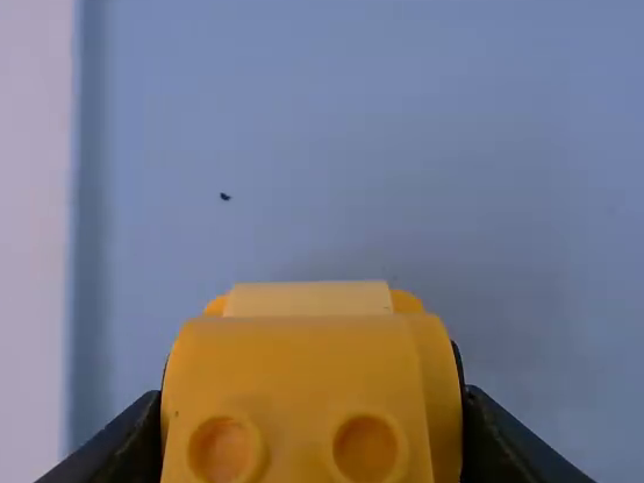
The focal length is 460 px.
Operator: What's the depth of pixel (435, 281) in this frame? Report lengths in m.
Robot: 0.141 metres
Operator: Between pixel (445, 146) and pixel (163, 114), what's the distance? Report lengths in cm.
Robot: 9.6 centimetres
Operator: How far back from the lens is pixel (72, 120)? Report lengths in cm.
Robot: 15.7 centimetres
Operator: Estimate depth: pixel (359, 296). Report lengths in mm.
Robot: 93 millimetres
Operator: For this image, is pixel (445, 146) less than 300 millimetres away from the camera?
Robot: Yep
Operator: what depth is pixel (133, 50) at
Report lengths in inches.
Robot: 6.4 inches
